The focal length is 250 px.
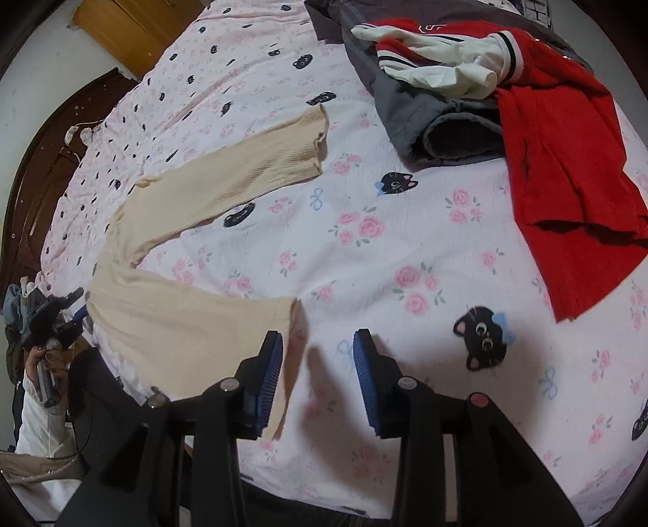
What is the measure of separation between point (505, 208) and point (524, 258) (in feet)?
0.123

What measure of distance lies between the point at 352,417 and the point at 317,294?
7.7cm

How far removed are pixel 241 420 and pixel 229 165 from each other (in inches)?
9.87

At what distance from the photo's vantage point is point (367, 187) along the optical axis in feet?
0.552

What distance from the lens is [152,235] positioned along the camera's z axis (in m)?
0.241

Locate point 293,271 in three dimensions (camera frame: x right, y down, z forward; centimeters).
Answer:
(-1.7, 0.0, 16.9)

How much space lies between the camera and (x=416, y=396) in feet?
0.227

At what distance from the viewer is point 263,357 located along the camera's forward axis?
0.312 feet

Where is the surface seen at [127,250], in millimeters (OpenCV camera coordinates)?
(-257, -29, 265)

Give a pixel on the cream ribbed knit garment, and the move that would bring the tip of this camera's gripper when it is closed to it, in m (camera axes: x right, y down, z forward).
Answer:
[182, 324], offset (-0.117, 0.008, 0.058)

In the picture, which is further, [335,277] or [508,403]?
[335,277]

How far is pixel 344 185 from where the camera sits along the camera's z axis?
17.5 centimetres

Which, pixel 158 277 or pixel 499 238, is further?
pixel 158 277

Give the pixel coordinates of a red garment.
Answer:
[567, 170]

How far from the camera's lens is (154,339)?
194 millimetres

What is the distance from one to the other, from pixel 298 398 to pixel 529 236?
0.570ft

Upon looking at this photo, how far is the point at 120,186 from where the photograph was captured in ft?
1.531

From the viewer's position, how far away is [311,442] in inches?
5.13

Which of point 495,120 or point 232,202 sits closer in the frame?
point 495,120
